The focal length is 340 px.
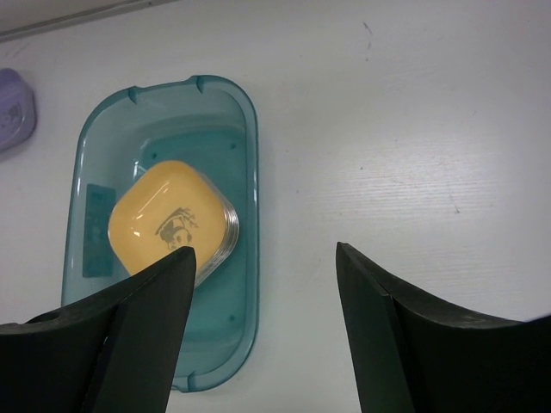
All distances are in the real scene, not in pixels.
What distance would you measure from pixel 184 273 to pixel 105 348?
0.192 ft

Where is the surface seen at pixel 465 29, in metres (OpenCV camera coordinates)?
(0.243, -0.232, 0.434)

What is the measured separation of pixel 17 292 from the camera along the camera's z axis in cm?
52.3

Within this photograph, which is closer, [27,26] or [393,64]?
[393,64]

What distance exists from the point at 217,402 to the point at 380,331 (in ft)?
1.33

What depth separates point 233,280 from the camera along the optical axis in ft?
1.45

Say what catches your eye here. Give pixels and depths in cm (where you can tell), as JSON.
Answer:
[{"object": "orange-yellow plate", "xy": [169, 219], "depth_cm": 43.5}, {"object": "bin", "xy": [245, 171]}]

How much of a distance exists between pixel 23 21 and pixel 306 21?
0.54m

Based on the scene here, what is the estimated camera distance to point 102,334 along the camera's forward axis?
0.07 m

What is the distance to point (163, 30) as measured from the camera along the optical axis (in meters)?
0.56

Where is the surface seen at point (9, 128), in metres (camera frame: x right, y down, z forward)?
(-0.474, -0.142, 0.594)

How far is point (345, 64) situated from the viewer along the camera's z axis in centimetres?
46.5

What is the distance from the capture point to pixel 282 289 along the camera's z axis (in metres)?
0.43

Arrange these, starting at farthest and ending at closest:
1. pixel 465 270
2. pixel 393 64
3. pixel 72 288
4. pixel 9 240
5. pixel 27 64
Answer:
pixel 27 64 → pixel 9 240 → pixel 393 64 → pixel 72 288 → pixel 465 270

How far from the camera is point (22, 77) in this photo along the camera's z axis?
58.5 cm

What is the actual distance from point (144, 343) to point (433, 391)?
0.235 ft

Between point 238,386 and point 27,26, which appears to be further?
point 27,26

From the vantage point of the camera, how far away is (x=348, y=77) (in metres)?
0.46
